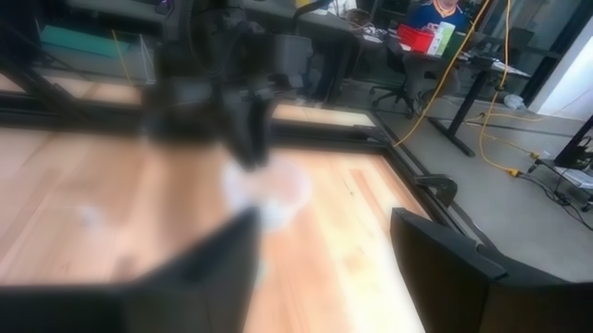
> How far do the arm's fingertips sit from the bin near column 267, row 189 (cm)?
Approximately 29.5 cm.
